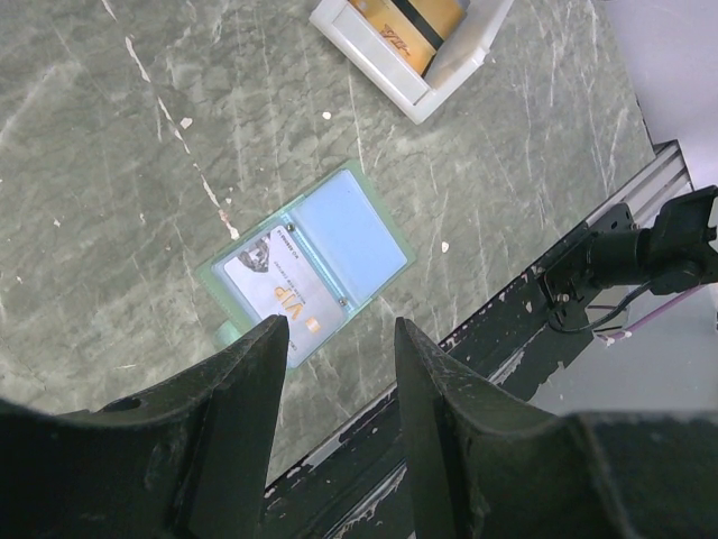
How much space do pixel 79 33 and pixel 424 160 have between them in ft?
0.914

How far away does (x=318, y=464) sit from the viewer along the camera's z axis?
338mm

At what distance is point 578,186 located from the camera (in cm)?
53.0

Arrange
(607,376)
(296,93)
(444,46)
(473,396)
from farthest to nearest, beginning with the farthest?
(607,376), (444,46), (296,93), (473,396)

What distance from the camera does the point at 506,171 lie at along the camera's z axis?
0.466 m

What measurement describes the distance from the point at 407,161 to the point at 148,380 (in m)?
0.275

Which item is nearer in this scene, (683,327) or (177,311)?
(177,311)

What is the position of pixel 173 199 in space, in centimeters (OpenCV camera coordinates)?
(-12.5, -5.0, 29.7)

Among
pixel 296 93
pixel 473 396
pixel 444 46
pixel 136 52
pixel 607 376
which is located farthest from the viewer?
pixel 607 376

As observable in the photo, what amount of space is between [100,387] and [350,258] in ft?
0.637

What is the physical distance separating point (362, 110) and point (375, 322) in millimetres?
183

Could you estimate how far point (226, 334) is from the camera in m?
0.308

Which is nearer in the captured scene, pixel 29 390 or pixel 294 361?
pixel 29 390

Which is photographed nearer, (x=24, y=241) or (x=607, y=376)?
(x=24, y=241)

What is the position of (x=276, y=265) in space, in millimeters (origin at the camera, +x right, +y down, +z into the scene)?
(-59, -5, 321)

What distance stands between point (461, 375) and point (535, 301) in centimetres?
41.2

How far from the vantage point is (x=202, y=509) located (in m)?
0.079

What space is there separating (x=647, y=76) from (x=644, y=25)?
70 millimetres

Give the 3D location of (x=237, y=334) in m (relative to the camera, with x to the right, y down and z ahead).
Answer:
(-0.086, 0.044, 0.312)

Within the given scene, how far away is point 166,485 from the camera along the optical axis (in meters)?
0.065

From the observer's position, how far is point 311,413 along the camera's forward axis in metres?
0.339

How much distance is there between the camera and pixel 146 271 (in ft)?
0.939

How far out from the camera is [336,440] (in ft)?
1.141
